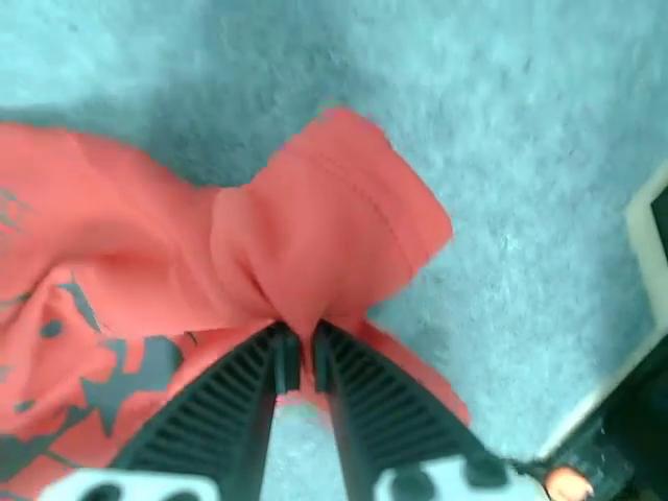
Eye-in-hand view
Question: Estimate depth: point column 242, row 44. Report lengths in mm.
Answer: ~208 mm

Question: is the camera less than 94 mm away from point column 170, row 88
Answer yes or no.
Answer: No

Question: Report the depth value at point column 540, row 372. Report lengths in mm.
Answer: ~240 mm

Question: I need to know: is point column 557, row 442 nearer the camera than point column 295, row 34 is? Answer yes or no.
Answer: No

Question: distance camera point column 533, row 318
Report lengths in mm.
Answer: ~234 mm

